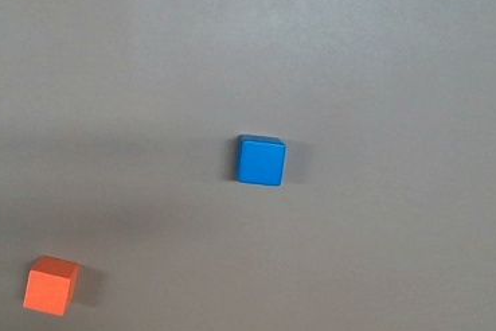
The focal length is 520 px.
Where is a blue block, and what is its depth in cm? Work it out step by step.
Position in the image: (261, 152)
Edges: (258, 183), (263, 136)
Apparent size = sqrt((263 - 258)**2 + (183 - 136)**2) = 47 px
Real size ~ 5.4 cm
Distance from the camera = focal length * real size / apparent size = 520 * 5.4 / 47 = 59.7 cm
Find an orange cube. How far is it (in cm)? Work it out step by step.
Position in the image: (51, 280)
Edges: (44, 310), (57, 258)
Apparent size = sqrt((57 - 44)**2 + (310 - 258)**2) = 54 px
Real size ~ 6.5 cm
Distance from the camera = focal length * real size / apparent size = 520 * 6.5 / 54 = 62.6 cm
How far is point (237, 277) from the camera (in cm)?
67.1
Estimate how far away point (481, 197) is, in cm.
65.1
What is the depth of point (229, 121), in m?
0.633
